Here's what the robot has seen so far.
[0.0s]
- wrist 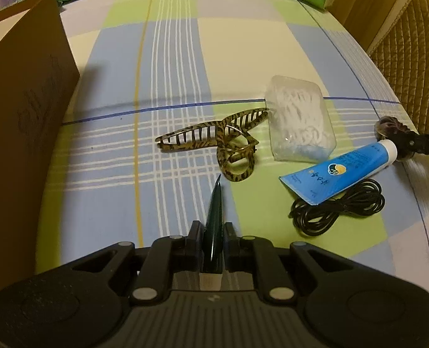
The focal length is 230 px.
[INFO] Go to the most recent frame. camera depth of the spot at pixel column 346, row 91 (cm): 25.3
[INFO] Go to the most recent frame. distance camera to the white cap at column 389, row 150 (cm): 19.0
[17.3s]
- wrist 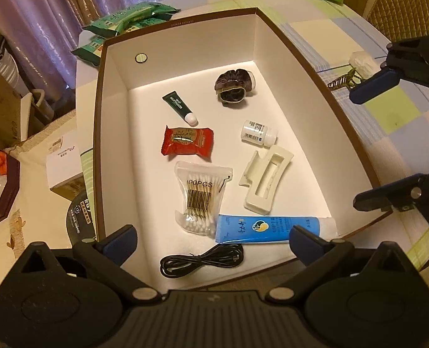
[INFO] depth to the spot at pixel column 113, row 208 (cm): 20.8
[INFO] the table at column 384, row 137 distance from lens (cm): 31.7
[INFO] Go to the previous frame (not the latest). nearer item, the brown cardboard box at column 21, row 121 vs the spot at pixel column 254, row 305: spot at pixel column 254, row 305
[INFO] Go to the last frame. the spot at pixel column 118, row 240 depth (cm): 10.4
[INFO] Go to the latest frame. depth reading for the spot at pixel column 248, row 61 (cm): 39.1
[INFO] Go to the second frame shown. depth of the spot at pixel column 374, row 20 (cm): 70.1
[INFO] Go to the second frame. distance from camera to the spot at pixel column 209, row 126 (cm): 33.8
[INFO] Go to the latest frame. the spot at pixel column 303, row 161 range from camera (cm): 30.5
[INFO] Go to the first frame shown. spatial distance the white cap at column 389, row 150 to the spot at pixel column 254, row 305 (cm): 22.3
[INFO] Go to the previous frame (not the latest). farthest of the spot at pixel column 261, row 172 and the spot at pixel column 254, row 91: spot at pixel column 254, row 91
